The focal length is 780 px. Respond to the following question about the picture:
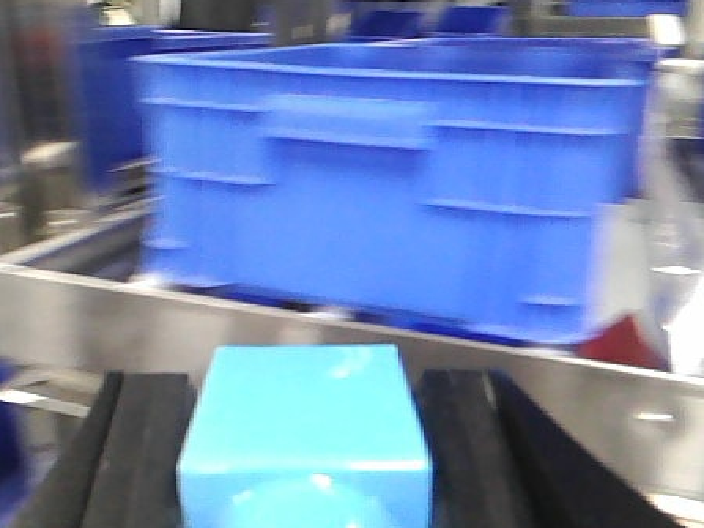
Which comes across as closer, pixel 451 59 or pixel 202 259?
pixel 202 259

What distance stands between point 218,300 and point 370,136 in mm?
153

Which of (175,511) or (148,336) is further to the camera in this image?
(148,336)

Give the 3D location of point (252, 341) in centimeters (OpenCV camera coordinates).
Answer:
(-6.6, 5.1, 51.8)

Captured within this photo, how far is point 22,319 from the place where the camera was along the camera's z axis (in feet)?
1.868

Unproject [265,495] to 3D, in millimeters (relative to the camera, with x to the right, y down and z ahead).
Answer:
(-11, 28, 95)

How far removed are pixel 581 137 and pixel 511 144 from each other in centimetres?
4.0

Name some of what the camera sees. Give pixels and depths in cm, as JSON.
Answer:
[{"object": "block", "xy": [301, 440], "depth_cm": 10.1}, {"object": "blue bin", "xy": [396, 180], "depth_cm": 50.2}]

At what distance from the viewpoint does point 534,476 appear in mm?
95

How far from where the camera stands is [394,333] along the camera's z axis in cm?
50.2

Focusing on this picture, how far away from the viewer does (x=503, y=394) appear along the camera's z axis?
113mm

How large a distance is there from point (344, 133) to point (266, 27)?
54.5 centimetres

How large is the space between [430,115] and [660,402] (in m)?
0.210

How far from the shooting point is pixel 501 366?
0.473 metres

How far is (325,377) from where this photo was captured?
11.6cm

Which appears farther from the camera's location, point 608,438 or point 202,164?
point 202,164

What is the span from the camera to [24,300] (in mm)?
563

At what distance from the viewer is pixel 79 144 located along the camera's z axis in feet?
2.298
